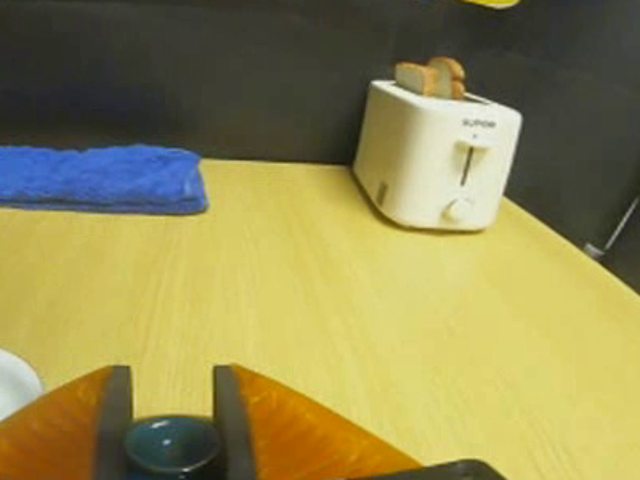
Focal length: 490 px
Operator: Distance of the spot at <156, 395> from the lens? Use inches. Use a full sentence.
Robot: The spot at <156, 395> is at a depth of 9.4 inches.
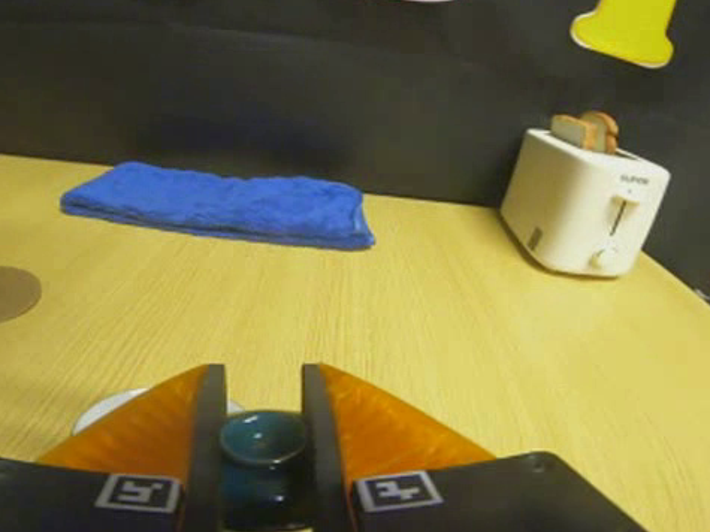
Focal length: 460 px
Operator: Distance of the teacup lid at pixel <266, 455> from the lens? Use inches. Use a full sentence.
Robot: The teacup lid at pixel <266, 455> is at a depth of 4.1 inches.
